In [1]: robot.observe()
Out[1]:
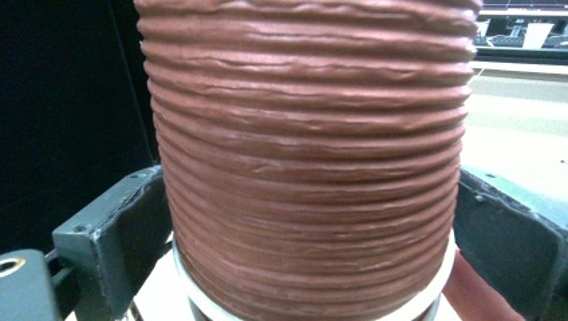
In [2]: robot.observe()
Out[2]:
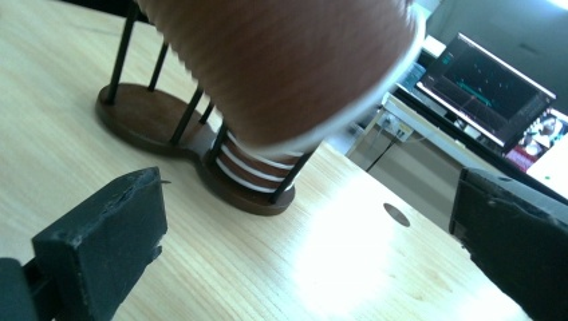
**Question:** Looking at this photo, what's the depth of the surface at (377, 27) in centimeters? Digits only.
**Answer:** 8.4

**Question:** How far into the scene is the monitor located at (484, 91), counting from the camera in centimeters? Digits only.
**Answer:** 162.1

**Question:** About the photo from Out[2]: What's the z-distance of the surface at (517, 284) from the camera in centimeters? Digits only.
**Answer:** 6.8

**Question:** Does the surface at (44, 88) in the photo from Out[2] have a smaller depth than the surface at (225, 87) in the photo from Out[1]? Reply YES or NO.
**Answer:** NO

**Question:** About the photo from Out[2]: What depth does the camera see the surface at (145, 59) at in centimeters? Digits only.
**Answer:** 40.1

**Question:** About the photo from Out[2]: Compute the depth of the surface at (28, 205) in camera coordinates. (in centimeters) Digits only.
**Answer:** 15.6

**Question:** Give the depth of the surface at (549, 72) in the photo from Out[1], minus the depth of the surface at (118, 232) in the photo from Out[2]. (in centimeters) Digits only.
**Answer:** 104.4

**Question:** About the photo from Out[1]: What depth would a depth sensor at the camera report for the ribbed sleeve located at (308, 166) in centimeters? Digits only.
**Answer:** 4.5

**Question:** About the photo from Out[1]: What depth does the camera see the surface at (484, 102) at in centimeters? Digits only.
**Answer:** 123.6

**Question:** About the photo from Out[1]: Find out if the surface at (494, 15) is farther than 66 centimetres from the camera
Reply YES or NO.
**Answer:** YES

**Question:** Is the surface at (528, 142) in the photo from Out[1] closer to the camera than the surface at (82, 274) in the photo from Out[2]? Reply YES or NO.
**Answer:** NO

